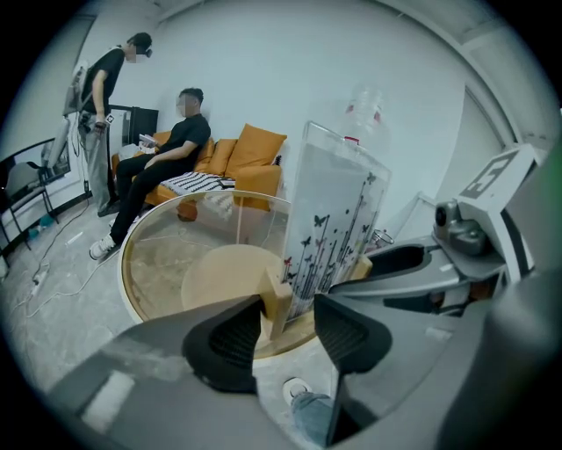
Along the viewing direction, how far away is the round wooden pedestal @ (224,273)? (in centimeters)
46.4cm
Can you tell how far the seated person @ (171,150) is from the camera? (in centimeters)
74.4cm
Distance of the point at (206,155) relative to the round wooden pedestal @ (224,273)? (in centimeters)
101.6cm
